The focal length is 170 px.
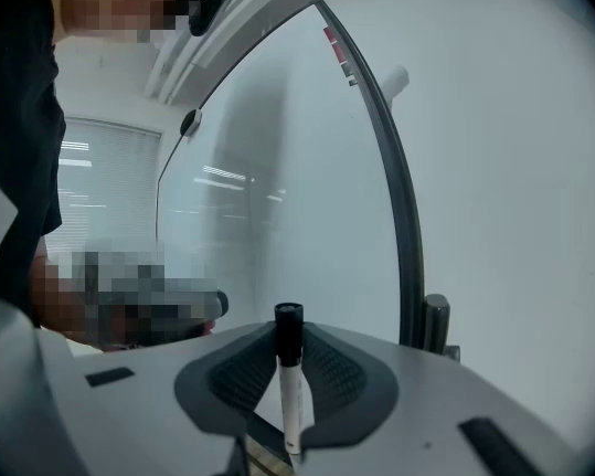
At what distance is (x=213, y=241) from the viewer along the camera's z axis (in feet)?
1.111

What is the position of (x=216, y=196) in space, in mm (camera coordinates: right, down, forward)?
(-172, -91, 329)

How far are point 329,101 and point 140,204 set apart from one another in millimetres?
1574

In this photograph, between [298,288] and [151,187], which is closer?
[298,288]

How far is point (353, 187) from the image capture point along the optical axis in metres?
0.161

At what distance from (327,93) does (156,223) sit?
1195mm

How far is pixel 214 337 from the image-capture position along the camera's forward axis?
0.075 metres

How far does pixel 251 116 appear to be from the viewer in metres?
0.265

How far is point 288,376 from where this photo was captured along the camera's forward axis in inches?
3.89

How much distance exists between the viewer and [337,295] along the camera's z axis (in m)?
0.172

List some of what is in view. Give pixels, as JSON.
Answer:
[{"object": "whiteboard marker", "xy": [289, 401]}]

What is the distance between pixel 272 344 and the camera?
0.096 m

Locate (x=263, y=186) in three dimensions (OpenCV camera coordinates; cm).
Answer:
(-5.1, -7.8, 24.1)

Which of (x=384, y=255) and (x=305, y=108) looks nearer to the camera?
(x=384, y=255)

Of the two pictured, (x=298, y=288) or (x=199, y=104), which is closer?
(x=298, y=288)

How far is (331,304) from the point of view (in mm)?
176

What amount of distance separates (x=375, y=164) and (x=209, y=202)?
0.349 metres

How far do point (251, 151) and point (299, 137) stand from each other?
102 mm
